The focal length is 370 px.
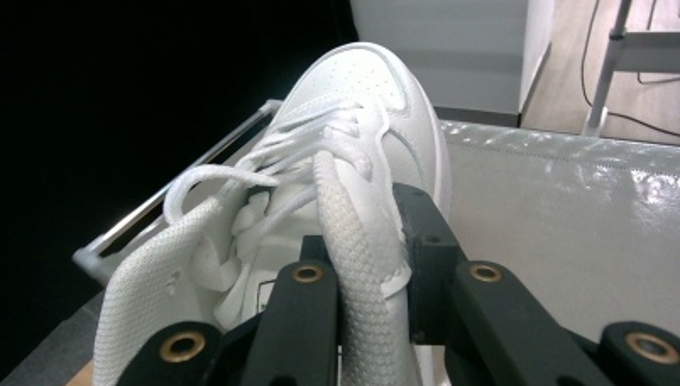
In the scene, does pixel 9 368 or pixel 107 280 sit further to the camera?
pixel 9 368

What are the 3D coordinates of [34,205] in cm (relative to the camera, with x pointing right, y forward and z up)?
(-78.9, 95.0, -3.3)

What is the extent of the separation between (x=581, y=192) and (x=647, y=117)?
1.742 m

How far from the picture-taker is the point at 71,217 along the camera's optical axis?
1022mm

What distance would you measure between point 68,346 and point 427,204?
4.403 ft

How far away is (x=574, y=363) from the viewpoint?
0.050 metres

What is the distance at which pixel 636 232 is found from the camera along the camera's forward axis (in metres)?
0.220

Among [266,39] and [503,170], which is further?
[266,39]

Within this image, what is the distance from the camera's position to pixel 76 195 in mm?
1017

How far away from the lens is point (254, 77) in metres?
1.389

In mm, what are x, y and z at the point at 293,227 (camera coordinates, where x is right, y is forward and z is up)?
(-15, 123, -11)

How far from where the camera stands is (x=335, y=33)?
1265 mm

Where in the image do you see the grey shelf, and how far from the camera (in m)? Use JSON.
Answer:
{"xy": [559, 210], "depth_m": 0.246}

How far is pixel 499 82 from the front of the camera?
156.8 centimetres

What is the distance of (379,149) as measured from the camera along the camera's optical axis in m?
0.118

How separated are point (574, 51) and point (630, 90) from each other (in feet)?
1.502

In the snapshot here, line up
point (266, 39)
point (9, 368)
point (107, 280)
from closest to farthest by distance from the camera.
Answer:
point (107, 280) → point (9, 368) → point (266, 39)
